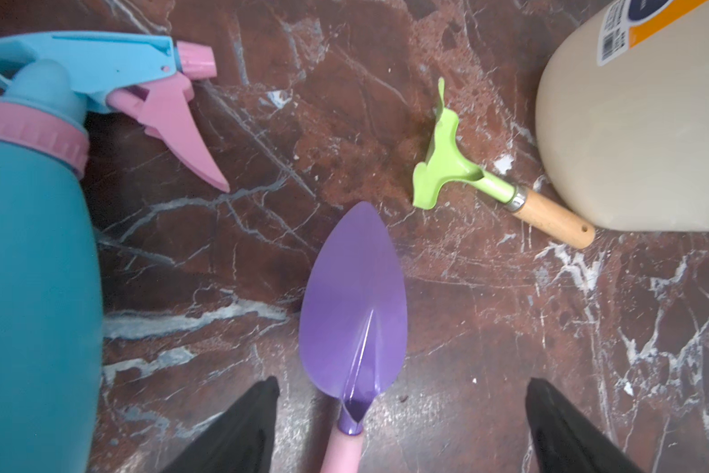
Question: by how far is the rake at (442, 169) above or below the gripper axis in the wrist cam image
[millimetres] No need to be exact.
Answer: up: 24

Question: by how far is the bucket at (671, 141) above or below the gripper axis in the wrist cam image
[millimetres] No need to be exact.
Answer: up: 49

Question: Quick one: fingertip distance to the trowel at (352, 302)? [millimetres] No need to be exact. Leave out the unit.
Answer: 72

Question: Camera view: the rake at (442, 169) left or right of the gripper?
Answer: right

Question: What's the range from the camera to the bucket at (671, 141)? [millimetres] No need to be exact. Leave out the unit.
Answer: 172

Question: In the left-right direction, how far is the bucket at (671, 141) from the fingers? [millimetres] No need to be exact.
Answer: right: 154

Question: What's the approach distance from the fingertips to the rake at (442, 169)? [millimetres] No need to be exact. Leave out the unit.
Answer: 142

